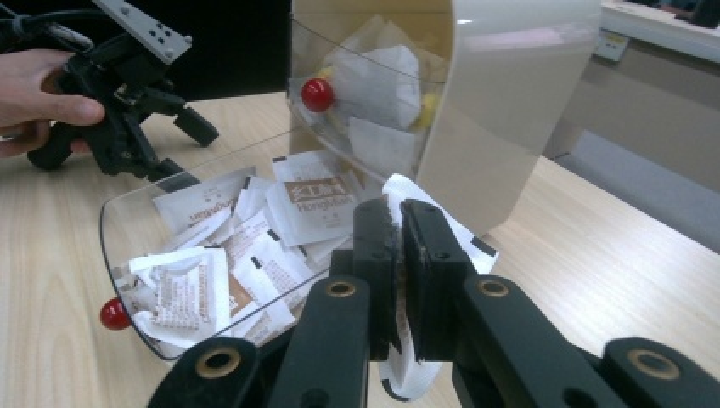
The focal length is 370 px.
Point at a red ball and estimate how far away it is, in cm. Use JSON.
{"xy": [316, 92], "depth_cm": 19.0}
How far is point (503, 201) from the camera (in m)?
0.293
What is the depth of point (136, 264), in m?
0.195
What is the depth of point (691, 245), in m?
0.385
